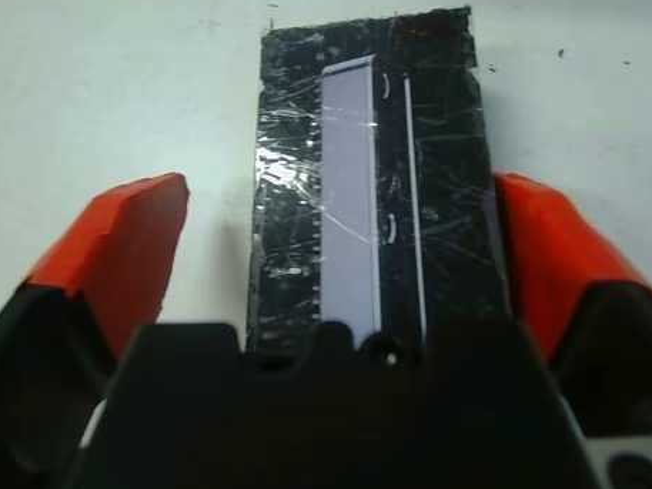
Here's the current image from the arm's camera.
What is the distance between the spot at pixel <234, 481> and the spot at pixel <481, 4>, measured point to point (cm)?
Roughly 14.0 centimetres.
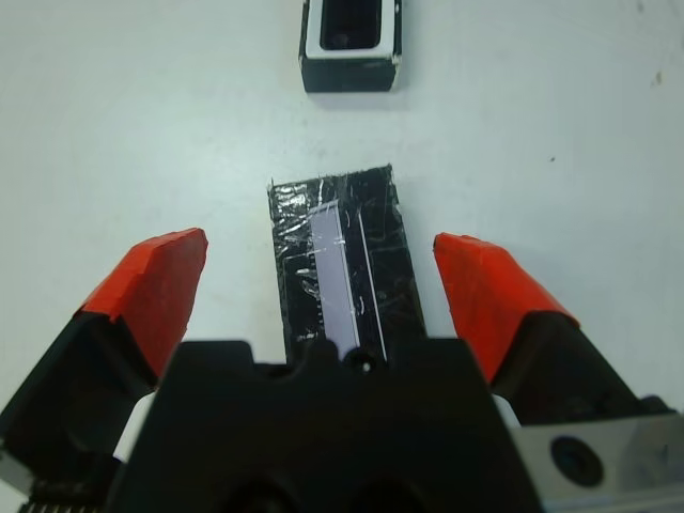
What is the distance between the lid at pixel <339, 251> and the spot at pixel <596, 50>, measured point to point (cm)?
Roughly 17.9 centimetres.
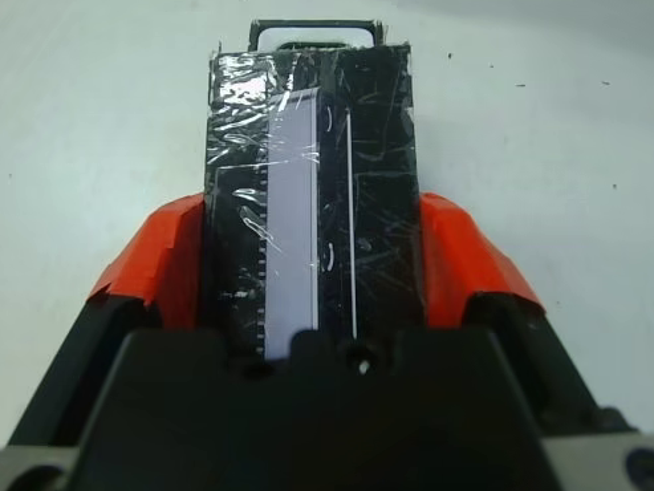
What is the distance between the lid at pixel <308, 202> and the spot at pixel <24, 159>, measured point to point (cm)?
Roughly 12.3 centimetres.
